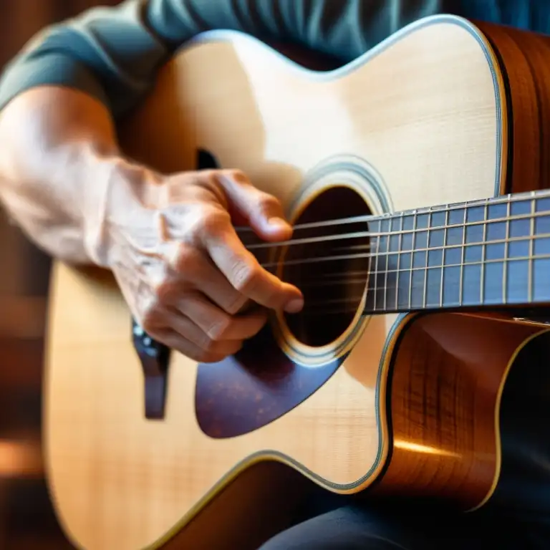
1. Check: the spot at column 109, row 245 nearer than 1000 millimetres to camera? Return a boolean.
True
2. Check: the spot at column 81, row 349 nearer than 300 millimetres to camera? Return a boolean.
False
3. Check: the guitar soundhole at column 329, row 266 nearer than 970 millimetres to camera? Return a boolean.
True
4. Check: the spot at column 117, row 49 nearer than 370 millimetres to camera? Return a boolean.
False
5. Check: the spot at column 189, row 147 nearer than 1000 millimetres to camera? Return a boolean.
True
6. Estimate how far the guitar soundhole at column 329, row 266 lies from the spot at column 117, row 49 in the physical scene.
~27.5 centimetres
